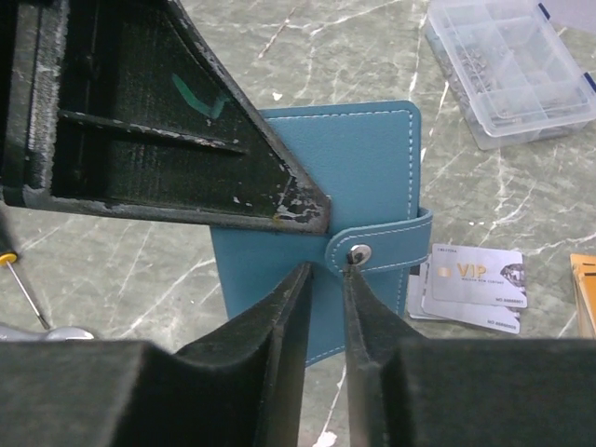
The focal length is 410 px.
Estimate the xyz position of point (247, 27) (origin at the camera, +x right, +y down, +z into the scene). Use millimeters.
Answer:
(-63, -250, 522)

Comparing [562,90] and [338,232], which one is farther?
[562,90]

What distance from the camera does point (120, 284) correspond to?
1.262 feet

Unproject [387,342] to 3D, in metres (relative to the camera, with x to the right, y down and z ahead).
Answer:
(0.017, 0.023, 0.076)

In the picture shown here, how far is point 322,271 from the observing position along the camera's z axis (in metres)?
0.145

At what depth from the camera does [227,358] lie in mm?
67

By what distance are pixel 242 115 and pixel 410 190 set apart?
0.064m

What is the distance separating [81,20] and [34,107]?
2.6cm

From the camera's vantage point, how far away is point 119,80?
11.8cm

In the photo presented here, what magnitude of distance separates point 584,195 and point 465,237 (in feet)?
0.486

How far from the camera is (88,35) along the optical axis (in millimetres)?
112

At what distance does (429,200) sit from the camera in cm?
40.6

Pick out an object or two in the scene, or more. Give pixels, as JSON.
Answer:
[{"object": "clear compartment box", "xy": [510, 74]}]

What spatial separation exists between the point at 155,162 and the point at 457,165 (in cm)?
37.1

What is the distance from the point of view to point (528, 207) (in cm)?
39.8

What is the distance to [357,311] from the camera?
96 millimetres

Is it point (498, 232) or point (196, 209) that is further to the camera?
point (498, 232)
